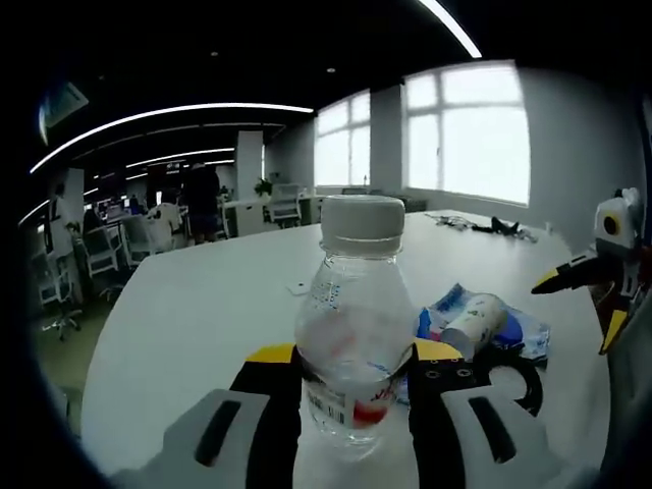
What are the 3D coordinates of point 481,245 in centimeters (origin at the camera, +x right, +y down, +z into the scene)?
(52.9, -2.7, 74.4)

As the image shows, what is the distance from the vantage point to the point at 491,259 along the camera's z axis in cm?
58.9

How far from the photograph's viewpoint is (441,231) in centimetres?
95.2

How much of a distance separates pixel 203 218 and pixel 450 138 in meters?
3.10

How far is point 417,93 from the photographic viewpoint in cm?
231.8

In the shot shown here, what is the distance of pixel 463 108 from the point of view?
6.253 ft

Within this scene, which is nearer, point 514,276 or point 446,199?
point 514,276

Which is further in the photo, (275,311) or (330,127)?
(330,127)

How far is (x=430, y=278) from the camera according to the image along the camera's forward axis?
47.3cm

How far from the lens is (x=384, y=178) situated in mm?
3083

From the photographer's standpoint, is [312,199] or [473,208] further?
[312,199]

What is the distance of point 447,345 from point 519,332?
0.27 meters

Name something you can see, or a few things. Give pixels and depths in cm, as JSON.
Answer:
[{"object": "bench", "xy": [194, 307], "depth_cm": 33.1}, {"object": "small white strip", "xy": [300, 287], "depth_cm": 43.2}]

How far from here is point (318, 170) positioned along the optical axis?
4.39 metres

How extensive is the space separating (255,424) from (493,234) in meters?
1.19

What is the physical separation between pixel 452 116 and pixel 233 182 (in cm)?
530.2

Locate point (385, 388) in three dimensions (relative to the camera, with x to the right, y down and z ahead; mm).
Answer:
(16, 61, 81)

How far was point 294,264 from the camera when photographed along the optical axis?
56.2 centimetres
